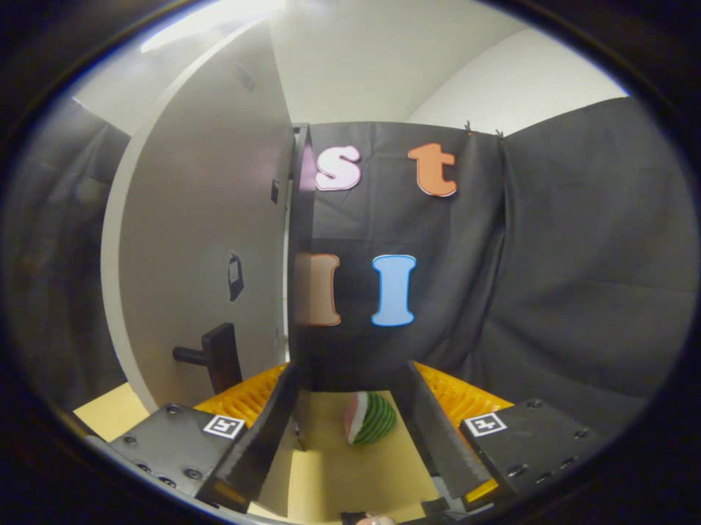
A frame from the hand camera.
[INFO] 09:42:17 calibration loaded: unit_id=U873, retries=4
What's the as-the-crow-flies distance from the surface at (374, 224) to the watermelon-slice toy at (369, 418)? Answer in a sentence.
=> Taking depth into account, the surface at (374, 224) and the watermelon-slice toy at (369, 418) are 68.4cm apart.
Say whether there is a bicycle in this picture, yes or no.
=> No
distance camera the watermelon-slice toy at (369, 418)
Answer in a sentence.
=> Along the camera's viewing axis, the watermelon-slice toy at (369, 418) is 53.5cm out.
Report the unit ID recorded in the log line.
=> The unit ID is U873.
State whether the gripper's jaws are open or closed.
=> The gripper's jaws are open.
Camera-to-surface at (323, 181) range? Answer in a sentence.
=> The camera sees the surface at (323, 181) at a depth of 77.6cm.
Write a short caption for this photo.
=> Gripper facing letters and a watermelon toy
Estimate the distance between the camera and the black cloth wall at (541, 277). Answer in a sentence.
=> The distance between the camera and the black cloth wall at (541, 277) comes out to 52.8cm.
